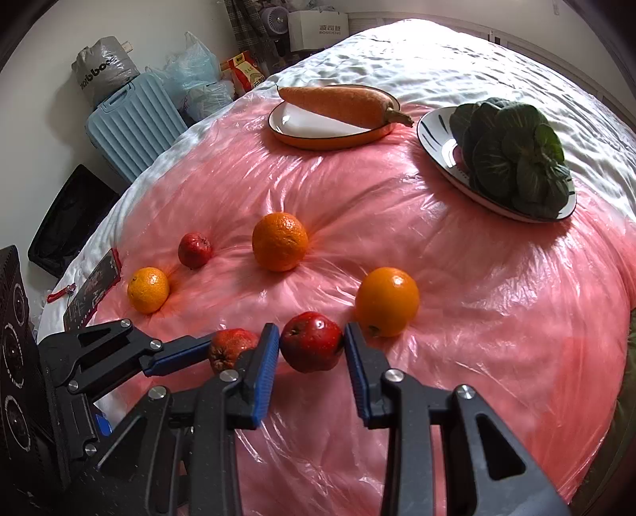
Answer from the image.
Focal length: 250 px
In camera coordinates, the white plate at (441,159) has a depth of 193 mm.
Seen from the camera, the carrot at (338,104) lies at a depth of 237 mm.
In camera coordinates, the small red fruit at (194,250) has a depth of 194 mm.
From the viewpoint of this photo, the blue suitcase at (131,123) is 829 mm away.
